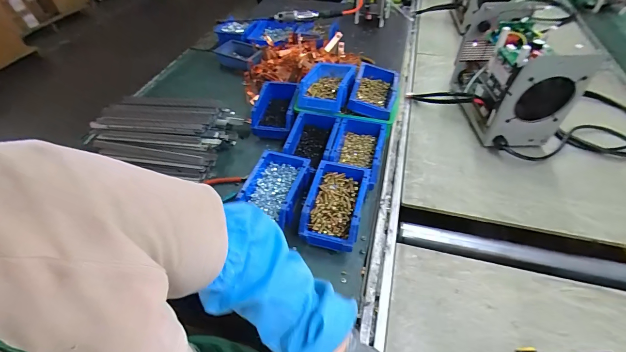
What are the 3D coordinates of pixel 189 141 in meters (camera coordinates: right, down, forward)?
(-0.278, -0.078, 0.692)

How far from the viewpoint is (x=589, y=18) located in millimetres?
1221

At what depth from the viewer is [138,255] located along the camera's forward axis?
0.18m

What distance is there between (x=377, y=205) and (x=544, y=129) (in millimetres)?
434

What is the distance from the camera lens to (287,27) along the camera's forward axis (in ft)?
3.85

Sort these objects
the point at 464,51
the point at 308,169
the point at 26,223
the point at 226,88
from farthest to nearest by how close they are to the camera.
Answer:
the point at 226,88 > the point at 464,51 > the point at 308,169 > the point at 26,223

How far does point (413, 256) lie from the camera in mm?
574

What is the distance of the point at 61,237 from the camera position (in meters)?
0.16

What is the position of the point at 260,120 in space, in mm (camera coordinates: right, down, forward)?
(-133, -143, 788)

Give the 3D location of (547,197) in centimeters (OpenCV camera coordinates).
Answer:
(50.4, 4.5, 66.3)

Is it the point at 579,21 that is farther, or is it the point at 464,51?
the point at 579,21

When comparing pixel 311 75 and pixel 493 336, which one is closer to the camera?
pixel 493 336

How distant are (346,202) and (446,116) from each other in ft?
1.57

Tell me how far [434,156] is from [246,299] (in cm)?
58.8

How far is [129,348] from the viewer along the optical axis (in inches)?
6.40

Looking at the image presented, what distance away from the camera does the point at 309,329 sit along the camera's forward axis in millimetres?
320

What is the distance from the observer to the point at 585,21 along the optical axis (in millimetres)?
1221

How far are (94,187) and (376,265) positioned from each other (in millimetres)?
485

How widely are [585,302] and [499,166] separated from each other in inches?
11.98

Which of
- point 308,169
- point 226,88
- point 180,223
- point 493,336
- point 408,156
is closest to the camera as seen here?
point 180,223

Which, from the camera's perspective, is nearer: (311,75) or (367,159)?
(367,159)

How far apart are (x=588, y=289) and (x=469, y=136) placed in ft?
1.34

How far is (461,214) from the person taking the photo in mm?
640
